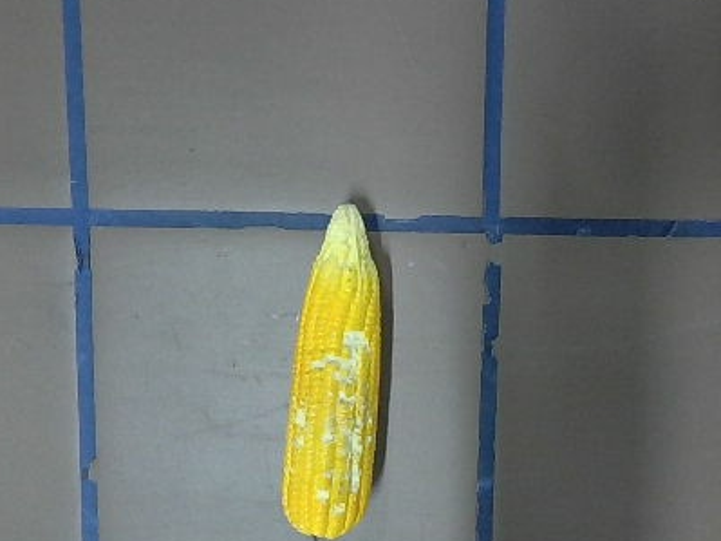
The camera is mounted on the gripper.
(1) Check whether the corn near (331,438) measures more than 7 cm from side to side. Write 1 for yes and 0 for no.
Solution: 0
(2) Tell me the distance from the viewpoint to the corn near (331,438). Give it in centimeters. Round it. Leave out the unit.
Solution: 45
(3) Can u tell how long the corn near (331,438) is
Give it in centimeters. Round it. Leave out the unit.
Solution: 18
